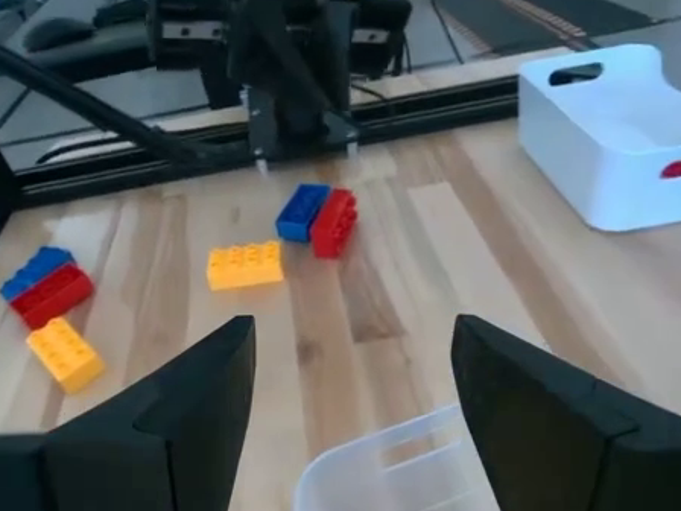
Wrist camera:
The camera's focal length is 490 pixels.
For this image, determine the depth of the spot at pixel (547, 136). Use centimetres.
47.7 cm

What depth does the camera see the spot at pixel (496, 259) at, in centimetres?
42.0 cm

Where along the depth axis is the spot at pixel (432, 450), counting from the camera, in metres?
0.301 m

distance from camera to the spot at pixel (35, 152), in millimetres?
630 mm

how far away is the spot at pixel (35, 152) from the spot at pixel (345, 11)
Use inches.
20.2 in

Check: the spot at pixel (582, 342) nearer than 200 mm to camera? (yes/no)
no

